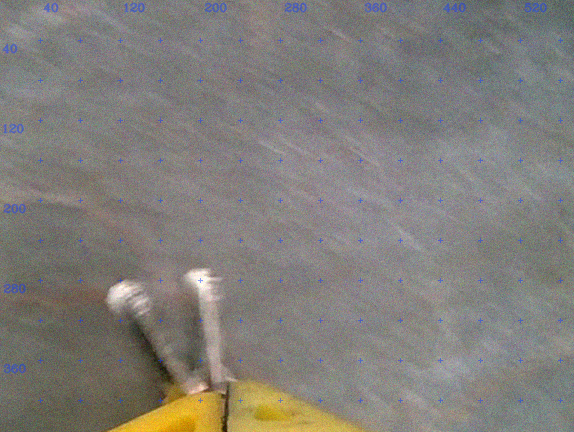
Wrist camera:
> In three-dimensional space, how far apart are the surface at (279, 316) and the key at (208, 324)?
About 1.4 centimetres
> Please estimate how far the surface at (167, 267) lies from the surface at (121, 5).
About 4.9 centimetres
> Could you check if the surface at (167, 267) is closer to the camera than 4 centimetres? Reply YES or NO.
NO
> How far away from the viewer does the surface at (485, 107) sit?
About 13.2 centimetres
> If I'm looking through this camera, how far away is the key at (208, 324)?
About 10.8 centimetres
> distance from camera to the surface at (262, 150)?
About 11.4 centimetres
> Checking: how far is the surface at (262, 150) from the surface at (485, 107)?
About 5.2 centimetres
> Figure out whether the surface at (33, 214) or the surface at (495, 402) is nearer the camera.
The surface at (33, 214)
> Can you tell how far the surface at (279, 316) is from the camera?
About 11.3 centimetres
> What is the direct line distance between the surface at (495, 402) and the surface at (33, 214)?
About 9.8 centimetres
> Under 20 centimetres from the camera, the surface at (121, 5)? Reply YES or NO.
YES
